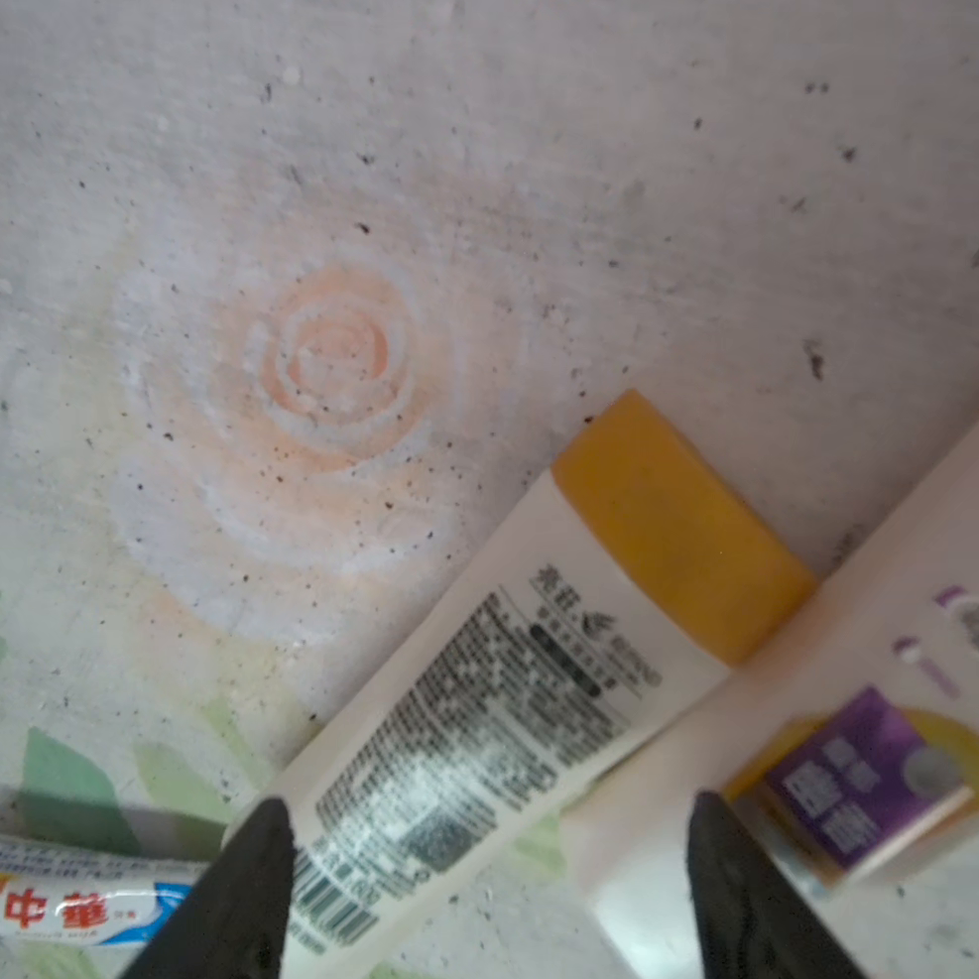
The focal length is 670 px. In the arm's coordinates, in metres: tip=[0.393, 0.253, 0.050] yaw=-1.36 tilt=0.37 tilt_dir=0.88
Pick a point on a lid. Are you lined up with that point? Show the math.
Lid: pixel (678, 530)
Going straight down, the gripper lands at: (511, 757)
Offset right in the picture ≈ 0.024 m
Offset up in the picture ≈ 0.037 m
Picture right, in the arm's axes = (cos(yaw), sin(yaw)) = (cos(-1.36), sin(-1.36)) = (0.209, -0.978)
Picture up, in the arm's axes = (-sin(yaw), cos(yaw)) = (0.978, 0.209)
Move = offset right · picture right + offset up · picture up = 0.024 · (0.209, -0.978) + 0.037 · (0.978, 0.209) = (0.041, -0.016) m
Target = tip + move = (0.393, 0.253) + (0.041, -0.016) = (0.434, 0.237) m
Length of the move = √(0.041² + (-0.016)²) = 0.044 m
Lined up (within 0.02 m)? 0.044 ≥ 0.02, so no
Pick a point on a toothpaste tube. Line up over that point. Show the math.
Toothpaste tube: pixel (4, 885)
Going straight down, the gripper lands at: (511, 757)
Offset right in the picture ≈ -0.120 m
Offset up in the picture ≈ -0.054 m
Picture right, in the arm's axes = (cos(yaw), sin(yaw)) = (cos(-1.36), sin(-1.36)) = (0.209, -0.978)
Picture up, in the arm's axes = (-sin(yaw), cos(yaw)) = (0.978, 0.209)
Move = offset right · picture right + offset up · picture up = -0.120 · (0.209, -0.978) + (-0.054) · (0.978, 0.209) = (-0.078, 0.106) m
Target = tip + move = (0.393, 0.253) + (-0.078, 0.106) = (0.315, 0.359) m
Length of the move = √((-0.078)² + 0.106²) = 0.132 m
Lined up before moving (within 0.02 m)? 0.132 ≥ 0.02, so no
